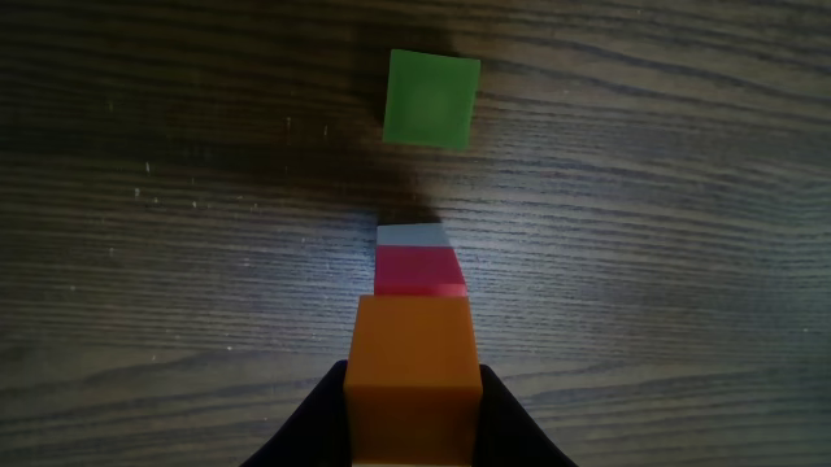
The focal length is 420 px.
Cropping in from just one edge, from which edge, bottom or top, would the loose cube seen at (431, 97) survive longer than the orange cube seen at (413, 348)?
bottom

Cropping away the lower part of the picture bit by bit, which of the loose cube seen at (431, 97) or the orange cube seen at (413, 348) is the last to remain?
the loose cube

